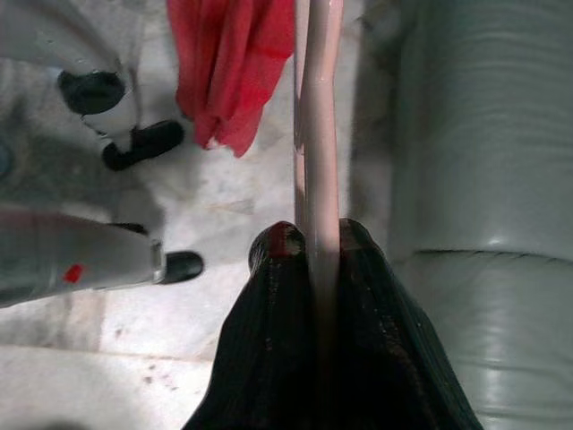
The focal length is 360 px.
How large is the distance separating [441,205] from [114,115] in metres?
0.512

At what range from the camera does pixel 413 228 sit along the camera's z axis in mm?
581

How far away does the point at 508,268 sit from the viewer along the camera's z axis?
0.467 meters

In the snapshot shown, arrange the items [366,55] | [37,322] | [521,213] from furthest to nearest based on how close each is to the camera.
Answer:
[366,55]
[37,322]
[521,213]

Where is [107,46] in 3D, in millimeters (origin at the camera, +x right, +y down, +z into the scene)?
(-252, -233, 501)

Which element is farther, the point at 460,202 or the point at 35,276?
the point at 460,202

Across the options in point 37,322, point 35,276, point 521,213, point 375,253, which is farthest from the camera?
point 37,322

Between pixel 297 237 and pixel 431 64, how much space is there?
591 millimetres

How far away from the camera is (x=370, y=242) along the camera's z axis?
76mm

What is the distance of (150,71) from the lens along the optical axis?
851 mm

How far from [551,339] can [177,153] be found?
2.471 feet

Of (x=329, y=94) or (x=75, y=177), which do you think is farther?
(x=75, y=177)

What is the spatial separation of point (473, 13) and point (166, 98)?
2.100ft

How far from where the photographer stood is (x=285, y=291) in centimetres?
6.6

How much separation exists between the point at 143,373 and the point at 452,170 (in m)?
0.702

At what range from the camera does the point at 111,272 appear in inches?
14.99

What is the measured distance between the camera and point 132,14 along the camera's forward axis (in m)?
0.871

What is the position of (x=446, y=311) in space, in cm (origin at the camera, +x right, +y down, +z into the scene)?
(21.6, 13.4, 49.0)

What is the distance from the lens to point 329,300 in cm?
7.0

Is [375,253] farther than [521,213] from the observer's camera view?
No

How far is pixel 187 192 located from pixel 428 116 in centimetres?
52.1

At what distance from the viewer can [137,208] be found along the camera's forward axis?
792 mm

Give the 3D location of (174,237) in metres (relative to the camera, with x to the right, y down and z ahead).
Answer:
(-0.250, 0.056, 0.790)
